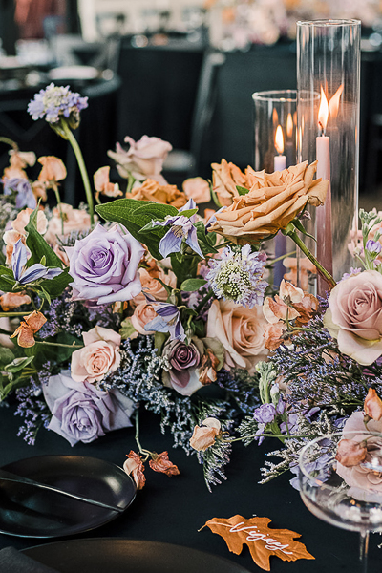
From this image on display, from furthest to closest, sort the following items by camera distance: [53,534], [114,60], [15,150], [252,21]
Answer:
[252,21], [114,60], [15,150], [53,534]

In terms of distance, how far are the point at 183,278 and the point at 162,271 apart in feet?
0.15

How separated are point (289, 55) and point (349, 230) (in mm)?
4198

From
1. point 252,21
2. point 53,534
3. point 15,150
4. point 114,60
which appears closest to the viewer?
point 53,534

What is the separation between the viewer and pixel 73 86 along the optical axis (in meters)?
3.04

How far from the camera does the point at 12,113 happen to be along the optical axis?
116 inches

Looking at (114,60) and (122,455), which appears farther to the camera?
(114,60)

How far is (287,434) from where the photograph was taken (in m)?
0.94

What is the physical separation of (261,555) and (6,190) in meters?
0.67

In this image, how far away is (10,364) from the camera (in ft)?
3.34

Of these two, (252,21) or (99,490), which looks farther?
(252,21)

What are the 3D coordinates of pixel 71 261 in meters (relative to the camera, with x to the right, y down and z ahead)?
(-0.13, -0.03, 0.98)

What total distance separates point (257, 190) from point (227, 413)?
337 mm

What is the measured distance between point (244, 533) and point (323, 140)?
1.41 ft

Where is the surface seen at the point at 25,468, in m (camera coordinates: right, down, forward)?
(-0.18, 0.19, 0.97)

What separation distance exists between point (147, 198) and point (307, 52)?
258 millimetres

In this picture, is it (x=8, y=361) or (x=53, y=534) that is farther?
(x=8, y=361)

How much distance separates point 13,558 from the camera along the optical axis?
773 millimetres

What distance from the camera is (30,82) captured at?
3.49 metres

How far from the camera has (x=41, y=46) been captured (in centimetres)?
614

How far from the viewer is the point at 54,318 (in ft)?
3.50

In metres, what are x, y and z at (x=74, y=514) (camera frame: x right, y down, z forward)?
(-0.12, 0.23, 0.91)

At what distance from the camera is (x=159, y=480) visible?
3.24 ft
